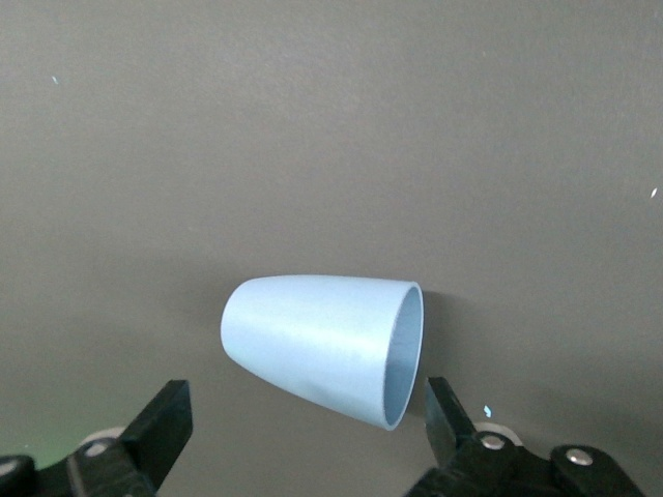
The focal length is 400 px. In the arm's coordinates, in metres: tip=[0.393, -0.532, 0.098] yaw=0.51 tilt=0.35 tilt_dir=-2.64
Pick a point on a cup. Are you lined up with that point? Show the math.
Cup: at (322, 347)
Going straight down, the gripper lands at: (334, 377)
Error right in the image ≈ -0.007 m
Error up in the image ≈ 0.013 m
Image right, in the arm's axes = (cos(yaw), sin(yaw)) = (cos(0.51), sin(0.51)) = (0.873, 0.488)
Image up, in the arm's axes = (-sin(yaw), cos(yaw)) = (-0.488, 0.873)
Move = error right × image right + error up × image up = -0.007 × (0.873, 0.488) + 0.013 × (-0.488, 0.873) = (-0.012, 0.008) m
Target = tip + move = (0.393, -0.532) + (-0.012, 0.008) = (0.381, -0.524) m
Distance to move = √((-0.012)² + 0.008²) = 0.014 m
Lined up (within 0.02 m)? 0.014 < 0.02, so yes
